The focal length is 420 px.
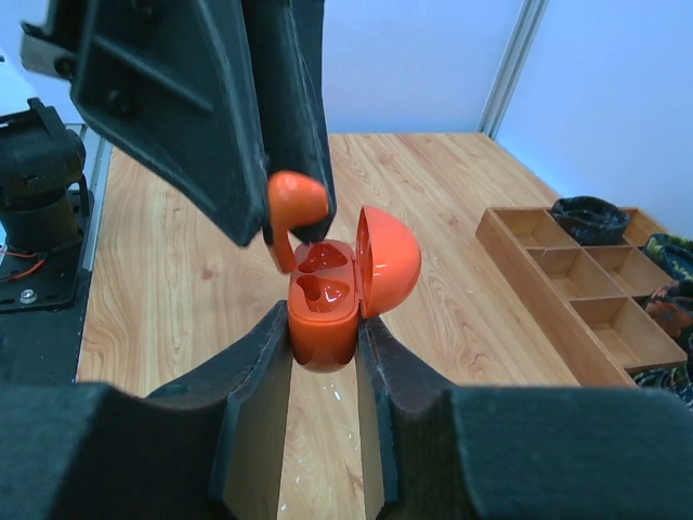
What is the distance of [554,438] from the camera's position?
0.032 meters

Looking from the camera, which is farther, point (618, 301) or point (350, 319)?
point (618, 301)

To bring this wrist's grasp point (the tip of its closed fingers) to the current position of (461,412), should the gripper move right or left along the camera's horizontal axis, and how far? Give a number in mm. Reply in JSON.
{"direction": "right", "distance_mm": 16}

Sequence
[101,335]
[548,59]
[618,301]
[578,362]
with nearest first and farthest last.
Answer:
[101,335]
[578,362]
[618,301]
[548,59]

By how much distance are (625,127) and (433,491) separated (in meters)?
0.764

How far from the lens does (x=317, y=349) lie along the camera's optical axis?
118mm

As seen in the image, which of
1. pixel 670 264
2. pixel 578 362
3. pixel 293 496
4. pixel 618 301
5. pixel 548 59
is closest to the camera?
pixel 293 496

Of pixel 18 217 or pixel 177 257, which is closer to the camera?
pixel 18 217

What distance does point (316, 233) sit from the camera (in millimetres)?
115

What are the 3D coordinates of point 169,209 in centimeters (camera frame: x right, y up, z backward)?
(-22.4, 6.1, -54.1)

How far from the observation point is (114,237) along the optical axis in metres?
0.486

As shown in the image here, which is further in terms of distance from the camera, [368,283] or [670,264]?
[670,264]

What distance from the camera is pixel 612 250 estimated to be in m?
0.537

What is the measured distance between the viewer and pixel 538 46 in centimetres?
77.4

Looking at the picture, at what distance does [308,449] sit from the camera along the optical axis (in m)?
0.333

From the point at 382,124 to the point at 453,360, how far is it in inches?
21.98

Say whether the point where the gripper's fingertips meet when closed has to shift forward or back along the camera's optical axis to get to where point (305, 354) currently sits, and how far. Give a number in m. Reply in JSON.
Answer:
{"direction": "back", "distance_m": 0.028}

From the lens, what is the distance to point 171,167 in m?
0.122

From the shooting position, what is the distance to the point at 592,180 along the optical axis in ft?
2.295

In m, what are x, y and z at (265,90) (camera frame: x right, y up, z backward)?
(-0.022, 0.047, -0.119)

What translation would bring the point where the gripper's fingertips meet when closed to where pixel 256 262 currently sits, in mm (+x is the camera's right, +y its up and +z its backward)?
(-94, 13, -339)

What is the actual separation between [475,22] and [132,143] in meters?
0.813

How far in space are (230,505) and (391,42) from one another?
2.631ft

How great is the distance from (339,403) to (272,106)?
0.990 feet

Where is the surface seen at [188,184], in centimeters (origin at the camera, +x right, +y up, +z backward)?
(-4.3, 2.0, -11.7)

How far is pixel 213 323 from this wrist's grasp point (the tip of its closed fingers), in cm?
29.5

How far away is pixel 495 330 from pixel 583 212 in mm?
242
